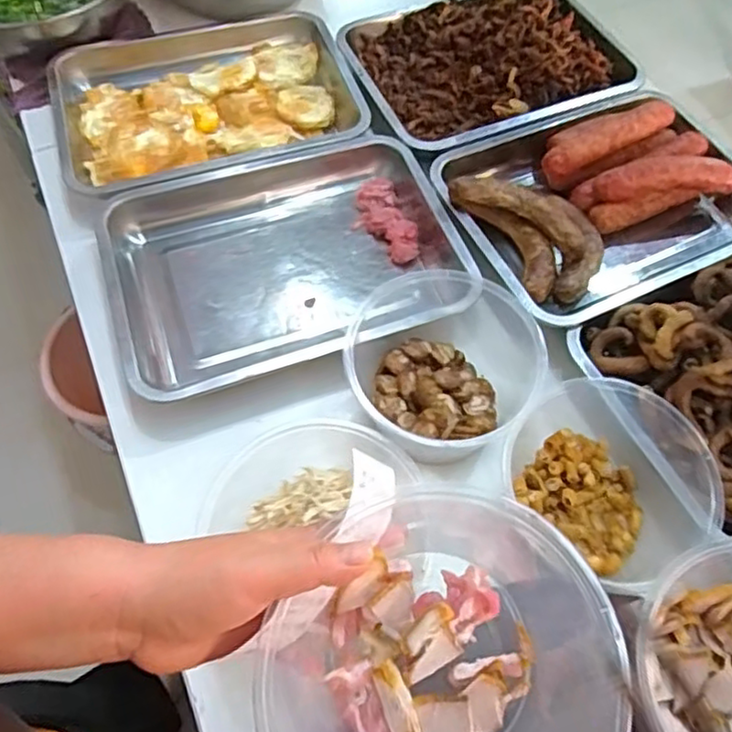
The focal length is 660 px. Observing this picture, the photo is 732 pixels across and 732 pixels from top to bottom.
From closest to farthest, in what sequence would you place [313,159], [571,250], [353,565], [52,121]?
1. [353,565]
2. [571,250]
3. [313,159]
4. [52,121]

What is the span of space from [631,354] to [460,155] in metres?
0.309

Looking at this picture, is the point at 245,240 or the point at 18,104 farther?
the point at 18,104

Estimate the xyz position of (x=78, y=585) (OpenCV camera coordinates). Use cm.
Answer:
(-13.0, 9.9, 31.0)

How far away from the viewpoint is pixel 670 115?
2.537 ft

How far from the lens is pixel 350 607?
0.400 m

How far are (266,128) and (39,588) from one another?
2.062ft

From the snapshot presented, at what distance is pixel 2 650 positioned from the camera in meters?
0.313

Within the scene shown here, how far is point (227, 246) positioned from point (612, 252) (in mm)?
439

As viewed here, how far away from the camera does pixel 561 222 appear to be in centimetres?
68.9

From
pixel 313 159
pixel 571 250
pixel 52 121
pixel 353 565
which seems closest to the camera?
pixel 353 565

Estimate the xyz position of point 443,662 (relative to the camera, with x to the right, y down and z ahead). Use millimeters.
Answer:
(45, 173, 391)

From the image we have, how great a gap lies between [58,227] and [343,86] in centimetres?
39.9

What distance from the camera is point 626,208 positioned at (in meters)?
0.723

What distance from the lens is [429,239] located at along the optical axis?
756mm

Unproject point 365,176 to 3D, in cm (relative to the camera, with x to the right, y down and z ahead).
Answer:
(0.0, -22.4, 76.6)

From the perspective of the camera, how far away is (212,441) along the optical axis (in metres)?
0.635

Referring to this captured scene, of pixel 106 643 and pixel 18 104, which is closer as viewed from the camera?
pixel 106 643

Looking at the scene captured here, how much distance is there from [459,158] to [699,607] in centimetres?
52.0

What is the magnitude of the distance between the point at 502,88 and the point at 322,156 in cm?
26.8

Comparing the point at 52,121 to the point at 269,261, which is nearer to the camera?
the point at 269,261

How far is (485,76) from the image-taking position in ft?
2.761

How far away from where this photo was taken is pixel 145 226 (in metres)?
0.723
